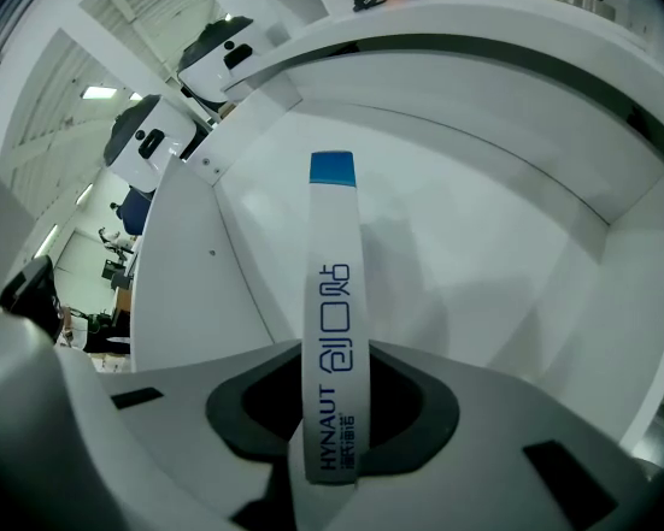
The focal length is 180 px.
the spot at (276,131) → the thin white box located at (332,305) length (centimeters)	36
